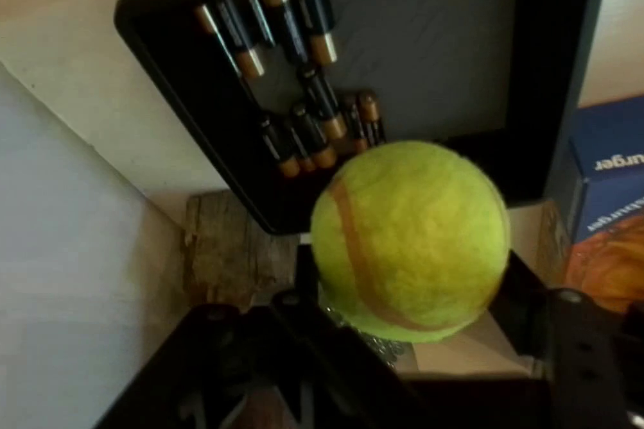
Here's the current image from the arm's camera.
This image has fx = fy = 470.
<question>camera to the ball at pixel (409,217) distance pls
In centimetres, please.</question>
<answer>About 13.0 cm</answer>
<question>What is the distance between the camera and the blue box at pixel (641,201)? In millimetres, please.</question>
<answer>About 259 mm</answer>
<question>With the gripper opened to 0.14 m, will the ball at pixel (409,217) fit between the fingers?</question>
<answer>Yep</answer>
